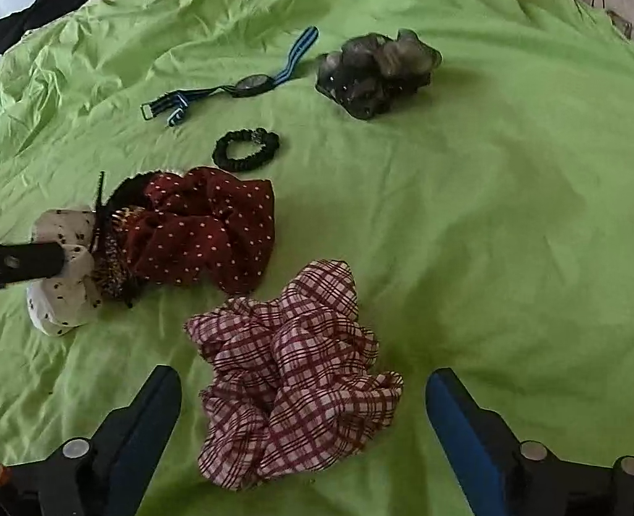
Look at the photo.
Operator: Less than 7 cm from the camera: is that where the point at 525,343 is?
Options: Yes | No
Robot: No
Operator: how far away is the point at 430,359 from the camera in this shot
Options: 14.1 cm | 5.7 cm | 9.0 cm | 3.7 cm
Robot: 14.1 cm
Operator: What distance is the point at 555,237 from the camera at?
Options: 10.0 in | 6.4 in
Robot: 6.4 in
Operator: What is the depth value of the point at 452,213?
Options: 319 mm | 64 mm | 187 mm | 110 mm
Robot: 187 mm
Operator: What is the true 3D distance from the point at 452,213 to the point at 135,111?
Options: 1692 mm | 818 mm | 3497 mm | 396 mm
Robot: 396 mm
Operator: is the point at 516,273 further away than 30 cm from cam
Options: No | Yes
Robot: No
